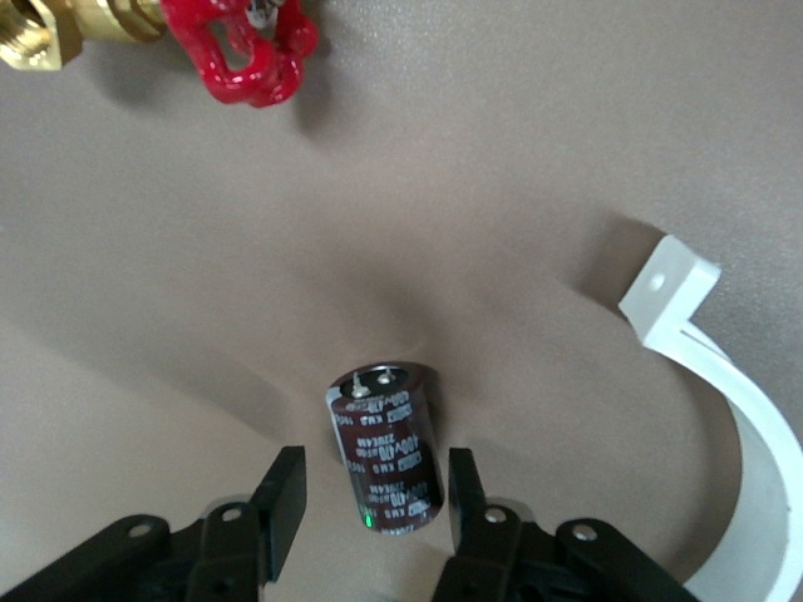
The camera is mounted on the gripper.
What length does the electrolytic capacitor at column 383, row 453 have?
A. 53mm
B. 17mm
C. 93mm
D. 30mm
A.
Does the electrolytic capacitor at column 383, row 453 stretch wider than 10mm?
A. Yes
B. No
A.
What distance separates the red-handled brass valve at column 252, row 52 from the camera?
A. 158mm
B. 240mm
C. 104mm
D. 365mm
C.
